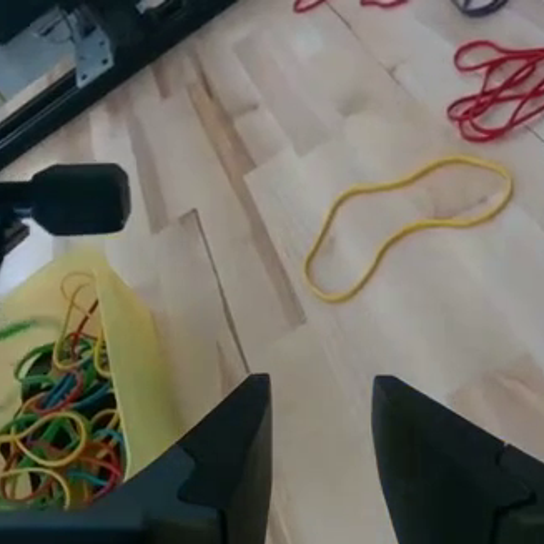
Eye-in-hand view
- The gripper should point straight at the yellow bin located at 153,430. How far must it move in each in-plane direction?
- left 72 mm, then down 99 mm
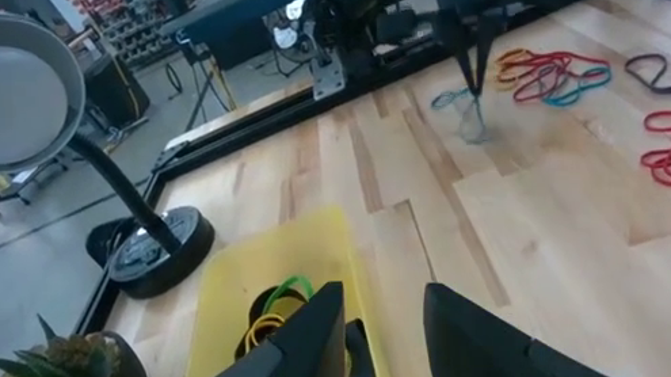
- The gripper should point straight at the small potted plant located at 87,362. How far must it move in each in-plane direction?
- left 193 mm, then down 140 mm
